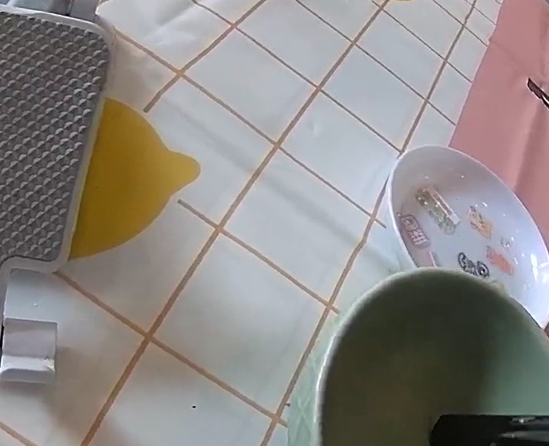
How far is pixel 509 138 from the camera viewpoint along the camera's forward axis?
0.329m

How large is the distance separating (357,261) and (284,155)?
5.3 centimetres

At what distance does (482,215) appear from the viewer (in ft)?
0.906

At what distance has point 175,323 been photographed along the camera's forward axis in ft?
0.613

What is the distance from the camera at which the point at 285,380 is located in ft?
0.637

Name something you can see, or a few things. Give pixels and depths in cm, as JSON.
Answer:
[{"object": "bowl", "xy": [428, 382], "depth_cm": 18.0}]

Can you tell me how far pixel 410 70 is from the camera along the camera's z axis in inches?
12.40

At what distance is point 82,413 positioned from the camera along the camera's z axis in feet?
0.527

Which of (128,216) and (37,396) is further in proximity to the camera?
(128,216)

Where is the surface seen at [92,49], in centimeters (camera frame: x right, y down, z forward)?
(-4.8, -4.7, 14.6)

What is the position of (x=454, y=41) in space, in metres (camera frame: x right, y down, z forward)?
(0.112, -0.120, 0.352)

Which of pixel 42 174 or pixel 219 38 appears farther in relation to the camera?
pixel 219 38

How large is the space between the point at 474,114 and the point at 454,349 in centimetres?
18.6

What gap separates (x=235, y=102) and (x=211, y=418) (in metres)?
0.130

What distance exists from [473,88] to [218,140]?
7.23 inches

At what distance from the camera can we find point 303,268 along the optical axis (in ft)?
0.719

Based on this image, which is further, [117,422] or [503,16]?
[503,16]

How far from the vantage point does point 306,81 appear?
0.270 m
